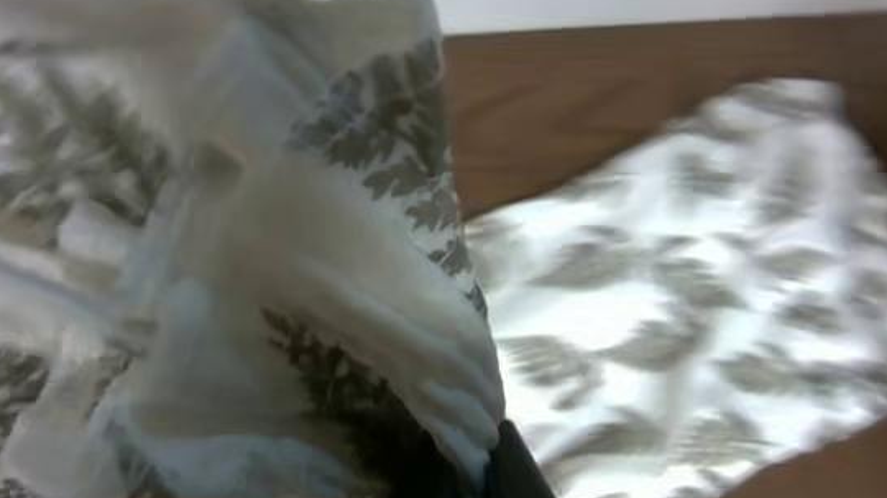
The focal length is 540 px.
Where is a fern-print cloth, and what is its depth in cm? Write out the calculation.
Pixel: (725, 318)
Endpoints: (626, 153), (788, 456)
Size in the image = sqrt((788 - 626)**2 + (456 - 153)**2) = 344 px
True size ~ 28.1 cm
Distance from the camera = focal length * true size / size in the image = 540 * 28.1 / 344 = 44.1 cm
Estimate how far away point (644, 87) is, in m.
0.521
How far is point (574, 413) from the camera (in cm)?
39.2
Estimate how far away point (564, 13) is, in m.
0.513
